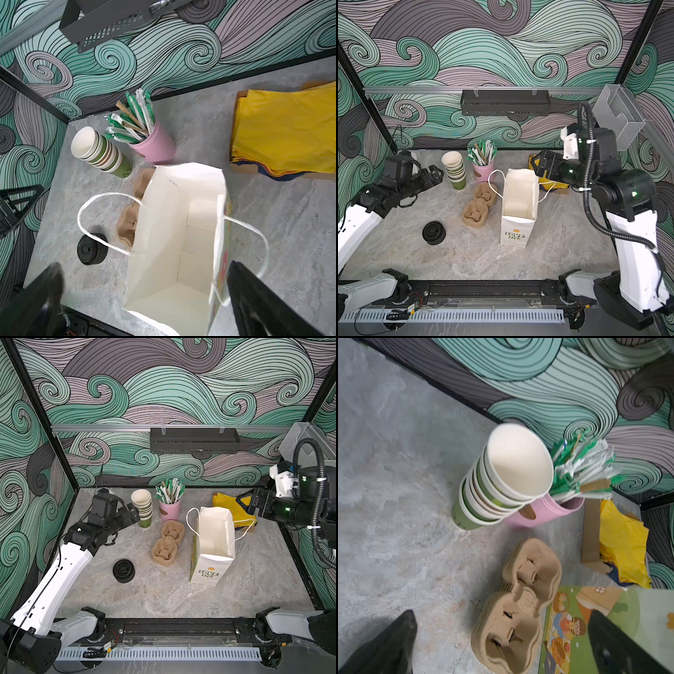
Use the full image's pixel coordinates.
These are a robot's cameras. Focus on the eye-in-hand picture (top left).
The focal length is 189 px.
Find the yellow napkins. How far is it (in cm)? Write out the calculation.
Location: (290, 131)
Opposite edges: (290, 92), (290, 179)
Apparent size = 179 - 92 = 87 px
Physical size ≈ 21.4 cm
Depth = focal length × physical size / apparent size = 189 × 21.4 / 87 = 46.5 cm
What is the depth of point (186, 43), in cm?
57.3
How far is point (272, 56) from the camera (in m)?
0.565
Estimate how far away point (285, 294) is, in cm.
38.5
